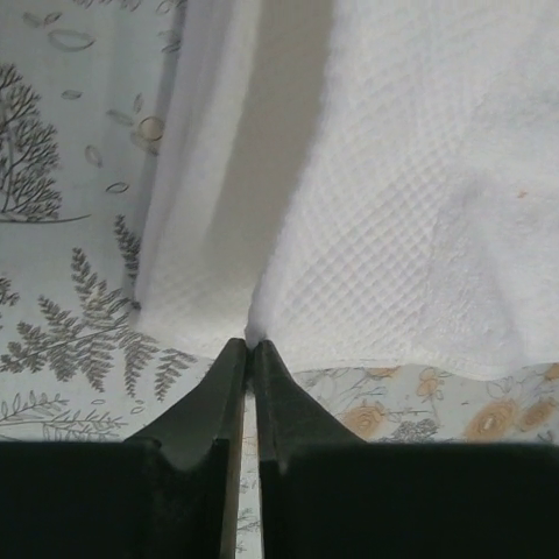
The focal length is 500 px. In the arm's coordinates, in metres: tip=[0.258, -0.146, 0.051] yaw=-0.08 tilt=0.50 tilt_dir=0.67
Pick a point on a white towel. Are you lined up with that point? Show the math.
White towel: pixel (515, 232)
Going straight down, the gripper lands at: (209, 283)
Offset right in the picture ≈ 0.135 m
Offset up in the picture ≈ 0.001 m
Picture right, in the arm's axes = (cos(yaw), sin(yaw)) = (cos(-0.08), sin(-0.08)) = (0.997, -0.080)
Picture up, in the arm's axes = (-sin(yaw), cos(yaw)) = (0.080, 0.997)
Move = offset right × picture right + offset up × picture up = 0.135 × (0.997, -0.080) + 0.001 × (0.080, 0.997) = (0.135, -0.010) m
New position = tip + move = (0.258, -0.146) + (0.135, -0.010) = (0.393, -0.156) m
Length of the move = √(0.135² + (-0.010)²) = 0.135 m
Lined up (within 0.02 m)? 0.135 ≥ 0.02, so no
